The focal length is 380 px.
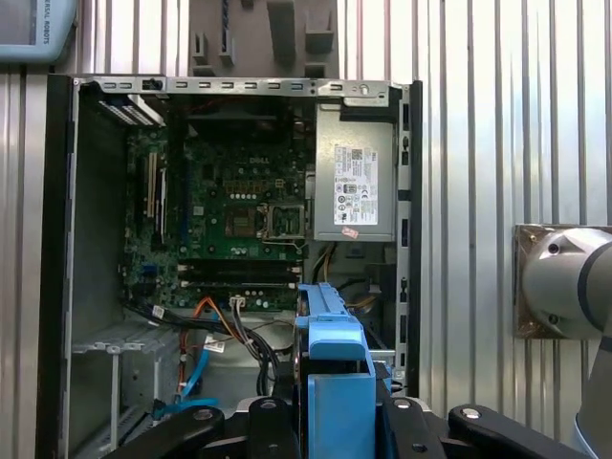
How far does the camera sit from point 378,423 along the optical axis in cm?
11.8

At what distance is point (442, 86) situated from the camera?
54.0 centimetres

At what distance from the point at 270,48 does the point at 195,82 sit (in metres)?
0.214

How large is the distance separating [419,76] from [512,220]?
0.245 m

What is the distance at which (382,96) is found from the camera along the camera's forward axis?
0.363 meters

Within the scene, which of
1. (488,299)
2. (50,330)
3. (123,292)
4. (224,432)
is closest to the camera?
(224,432)

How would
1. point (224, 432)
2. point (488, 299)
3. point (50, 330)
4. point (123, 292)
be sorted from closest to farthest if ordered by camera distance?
point (224, 432)
point (50, 330)
point (123, 292)
point (488, 299)

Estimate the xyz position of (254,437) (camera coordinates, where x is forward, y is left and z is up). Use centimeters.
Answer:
(9.6, 1.2, -5.2)

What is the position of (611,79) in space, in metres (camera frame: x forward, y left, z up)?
(0.542, -0.444, 0.222)

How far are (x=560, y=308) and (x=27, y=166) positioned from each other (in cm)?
73.8

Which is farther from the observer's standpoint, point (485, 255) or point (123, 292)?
point (485, 255)

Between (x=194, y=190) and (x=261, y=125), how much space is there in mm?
167

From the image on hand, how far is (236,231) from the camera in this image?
50.8 cm

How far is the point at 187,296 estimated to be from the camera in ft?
1.655

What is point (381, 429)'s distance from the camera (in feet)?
0.373

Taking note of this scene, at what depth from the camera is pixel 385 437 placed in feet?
0.344

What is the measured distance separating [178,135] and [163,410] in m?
0.320

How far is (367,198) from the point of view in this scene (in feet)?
1.222

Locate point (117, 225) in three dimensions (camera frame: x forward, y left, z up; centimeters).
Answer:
(48.6, 24.0, 1.1)

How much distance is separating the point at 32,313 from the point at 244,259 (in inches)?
12.22

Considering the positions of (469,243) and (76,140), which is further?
(469,243)

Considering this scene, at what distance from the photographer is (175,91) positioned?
0.359 metres
